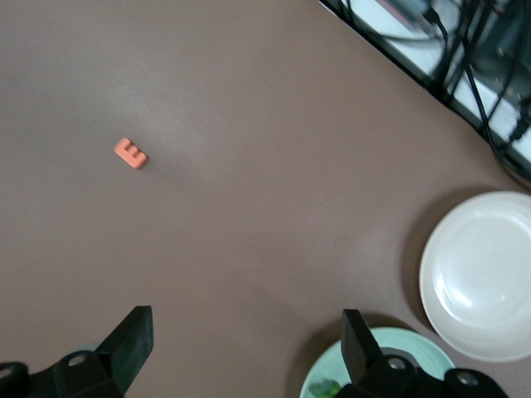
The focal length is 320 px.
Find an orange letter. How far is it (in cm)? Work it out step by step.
Position in the image: (130, 153)
Edge pixels: (118, 142), (143, 165)
Size in the image = √((143 - 118)² + (165 - 142)²) = 34 px
Real size ≈ 3.7 cm
Depth = focal length × real size / size in the image = 320 × 3.7 / 34 = 34.8 cm
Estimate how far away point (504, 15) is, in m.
0.348
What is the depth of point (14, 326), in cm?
36.4
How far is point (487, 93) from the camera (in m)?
0.383
